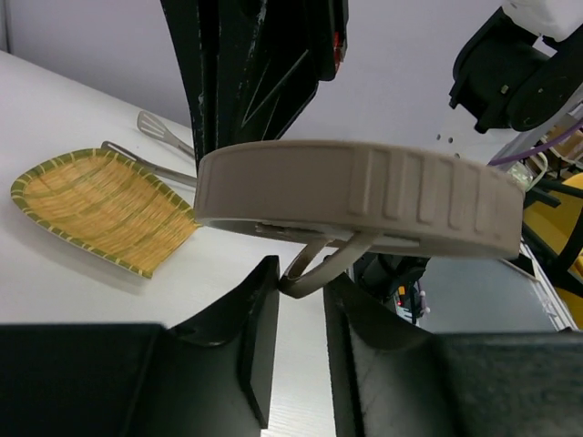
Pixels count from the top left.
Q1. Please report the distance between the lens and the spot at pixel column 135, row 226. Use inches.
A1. 18.8

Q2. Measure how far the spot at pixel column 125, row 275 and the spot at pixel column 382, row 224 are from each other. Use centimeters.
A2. 43.1

